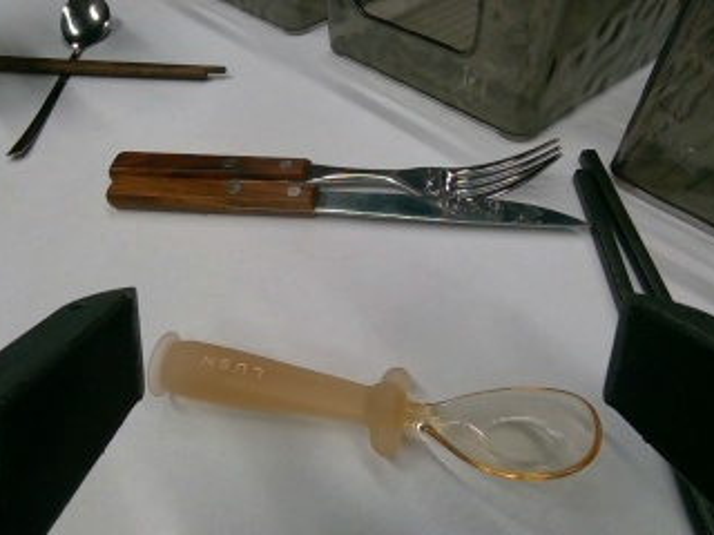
(1) Quick one: point column 474, row 32 or point column 56, row 67, which is farther out from the camera?
Solution: Point column 56, row 67
(2) Does point column 554, row 85 lie beyond 0.37 m of the camera?
Solution: No
(3) What is the distance between the camera and point column 572, row 221?
Solution: 0.192 m
(4) From this vantage point, how far off is point column 670, row 54?
Solution: 0.169 m
(5) Let me check the distance from point column 474, row 32 to point column 554, row 85.
Solution: 0.042 m
(6) From the camera's point of view, is point column 518, row 248 more than 0.38 m away?
Solution: No
